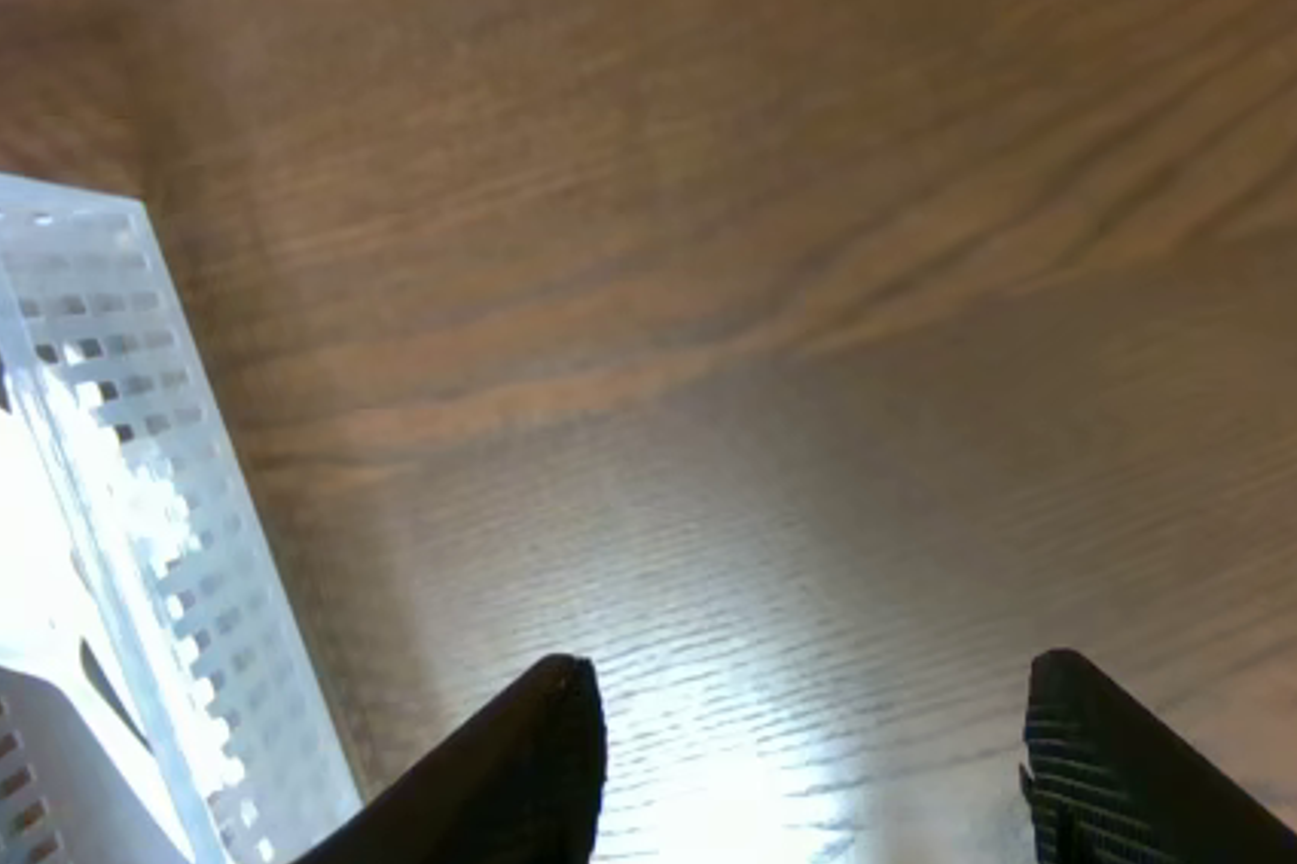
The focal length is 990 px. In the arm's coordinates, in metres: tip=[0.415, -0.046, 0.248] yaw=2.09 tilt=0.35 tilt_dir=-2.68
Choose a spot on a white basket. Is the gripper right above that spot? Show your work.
White basket: pixel (1, 294)
Spot straight below the gripper: (786, 407)
Offset right in the picture ≈ -0.208 m
Offset up in the picture ≈ 0.039 m
Picture right, in the arm's axes = (cos(yaw), sin(yaw)) = (cos(2.09), sin(2.09)) = (-0.496, 0.868)
Picture up, in the arm's axes = (-sin(yaw), cos(yaw)) = (-0.868, -0.496)
Move = offset right × picture right + offset up × picture up = -0.208 × (-0.496, 0.868) + 0.039 × (-0.868, -0.496) = (0.069, -0.200) m
Goal = tip + move = (0.415, -0.046) + (0.069, -0.200) = (0.484, -0.246) m
Distance to move = √(0.069² + (-0.200)²) = 0.212 m
Lined up (within 0.02 m)? 0.212 ≥ 0.02, so no
